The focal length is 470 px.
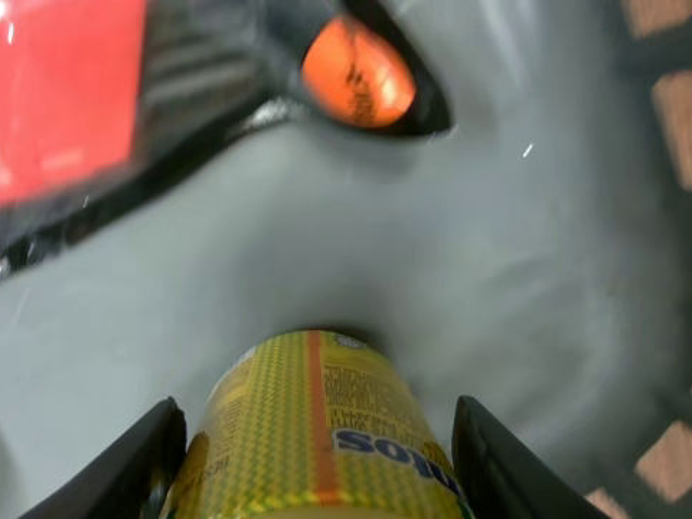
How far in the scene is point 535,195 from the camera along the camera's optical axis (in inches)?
4.86

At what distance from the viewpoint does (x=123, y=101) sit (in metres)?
0.10

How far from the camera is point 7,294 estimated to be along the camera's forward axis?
0.12 meters

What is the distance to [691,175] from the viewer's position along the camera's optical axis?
106 millimetres

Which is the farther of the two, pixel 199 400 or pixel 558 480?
pixel 199 400

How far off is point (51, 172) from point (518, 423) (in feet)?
0.46

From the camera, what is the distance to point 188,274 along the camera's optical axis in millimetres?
120

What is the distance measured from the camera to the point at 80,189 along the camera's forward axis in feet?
0.34

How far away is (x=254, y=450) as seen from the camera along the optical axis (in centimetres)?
7.7

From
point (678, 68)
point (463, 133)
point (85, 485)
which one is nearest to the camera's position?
point (85, 485)

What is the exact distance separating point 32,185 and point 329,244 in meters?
0.07

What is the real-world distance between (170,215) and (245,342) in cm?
3.9

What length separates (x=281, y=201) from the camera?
0.12 meters

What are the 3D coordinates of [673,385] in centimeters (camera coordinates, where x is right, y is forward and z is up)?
(8.5, 12.6, -3.3)

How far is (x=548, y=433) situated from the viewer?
0.14 metres

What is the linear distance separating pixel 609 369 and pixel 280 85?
117 mm

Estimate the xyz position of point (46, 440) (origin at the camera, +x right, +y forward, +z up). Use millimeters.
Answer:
(-85, 127, -52)

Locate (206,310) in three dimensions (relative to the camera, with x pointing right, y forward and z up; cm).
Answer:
(-3.7, 12.3, -1.4)

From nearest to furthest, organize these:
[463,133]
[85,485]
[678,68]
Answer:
[85,485] → [678,68] → [463,133]

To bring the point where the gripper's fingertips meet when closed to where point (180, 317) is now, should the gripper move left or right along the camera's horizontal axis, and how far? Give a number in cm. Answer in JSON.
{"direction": "left", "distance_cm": 3.8}

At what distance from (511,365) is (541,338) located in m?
0.01

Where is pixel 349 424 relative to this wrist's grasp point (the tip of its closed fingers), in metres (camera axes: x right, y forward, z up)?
(0.007, -0.011, 0.004)

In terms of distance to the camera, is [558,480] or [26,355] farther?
[26,355]

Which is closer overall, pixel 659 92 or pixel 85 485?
pixel 85 485

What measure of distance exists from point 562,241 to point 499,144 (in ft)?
0.10

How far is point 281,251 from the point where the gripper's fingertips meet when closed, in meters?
0.05

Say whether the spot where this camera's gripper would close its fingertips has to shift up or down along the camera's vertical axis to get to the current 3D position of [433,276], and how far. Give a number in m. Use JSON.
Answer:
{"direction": "up", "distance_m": 0.029}
